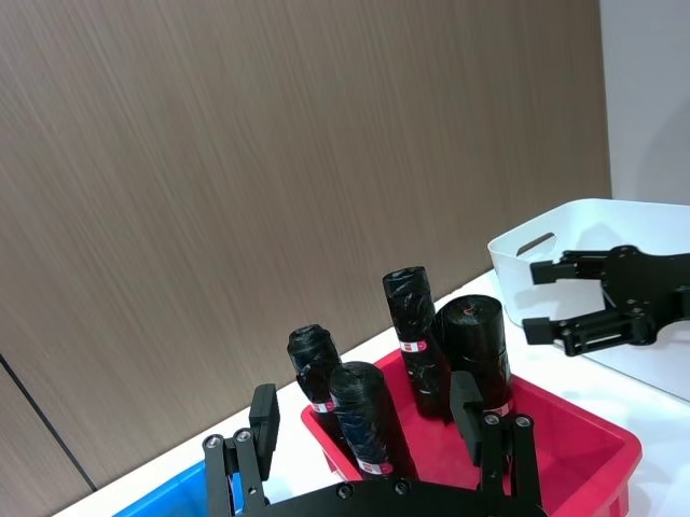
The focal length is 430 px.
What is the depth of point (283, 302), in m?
0.582
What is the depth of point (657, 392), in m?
0.411
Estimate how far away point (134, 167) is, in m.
0.473
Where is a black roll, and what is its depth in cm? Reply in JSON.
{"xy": [364, 409], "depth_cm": 29.2}
